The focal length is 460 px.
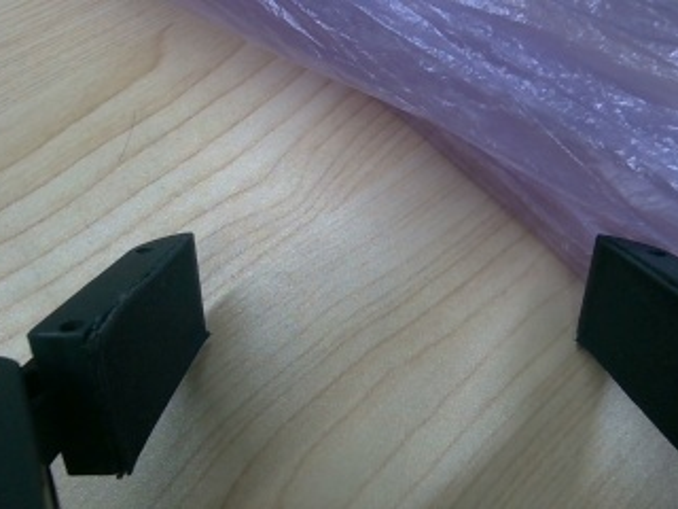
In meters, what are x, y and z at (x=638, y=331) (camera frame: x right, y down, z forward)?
(0.051, 0.013, 0.075)

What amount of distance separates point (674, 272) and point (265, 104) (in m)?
0.104

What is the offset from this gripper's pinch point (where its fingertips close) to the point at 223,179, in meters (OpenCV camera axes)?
(-0.043, -0.026, 0.007)

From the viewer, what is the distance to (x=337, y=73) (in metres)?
0.125

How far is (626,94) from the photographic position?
11.4cm

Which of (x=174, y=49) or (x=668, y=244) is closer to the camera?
(x=668, y=244)

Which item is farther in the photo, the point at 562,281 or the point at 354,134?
the point at 354,134

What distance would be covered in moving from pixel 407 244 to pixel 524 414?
1.75 inches

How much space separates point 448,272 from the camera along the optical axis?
0.106 metres

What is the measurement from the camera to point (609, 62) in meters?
0.120

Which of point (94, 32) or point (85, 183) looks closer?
point (85, 183)

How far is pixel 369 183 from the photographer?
0.385 ft

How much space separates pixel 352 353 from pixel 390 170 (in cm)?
4.8

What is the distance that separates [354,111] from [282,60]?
0.088ft

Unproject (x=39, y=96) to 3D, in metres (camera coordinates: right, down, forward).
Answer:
(-0.086, -0.045, 0.132)

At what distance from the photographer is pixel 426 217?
113mm

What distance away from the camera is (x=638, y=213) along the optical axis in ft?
0.327

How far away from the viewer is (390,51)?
123 millimetres

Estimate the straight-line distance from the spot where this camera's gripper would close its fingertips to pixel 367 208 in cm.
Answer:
1.9

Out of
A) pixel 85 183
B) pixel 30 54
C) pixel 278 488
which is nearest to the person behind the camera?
pixel 278 488

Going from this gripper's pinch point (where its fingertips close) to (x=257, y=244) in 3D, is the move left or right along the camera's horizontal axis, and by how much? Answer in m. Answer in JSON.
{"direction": "left", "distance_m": 0.033}

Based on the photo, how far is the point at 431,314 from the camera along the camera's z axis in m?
0.102

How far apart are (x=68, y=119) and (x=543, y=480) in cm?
14.7

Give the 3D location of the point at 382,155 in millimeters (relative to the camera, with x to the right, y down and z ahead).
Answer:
(12, -26, 121)

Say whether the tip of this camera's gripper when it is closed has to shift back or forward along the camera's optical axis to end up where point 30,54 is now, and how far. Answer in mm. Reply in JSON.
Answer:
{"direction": "forward", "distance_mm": 28}

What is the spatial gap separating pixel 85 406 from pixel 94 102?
100mm

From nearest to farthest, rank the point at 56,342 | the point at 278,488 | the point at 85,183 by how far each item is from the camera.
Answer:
the point at 56,342 < the point at 278,488 < the point at 85,183
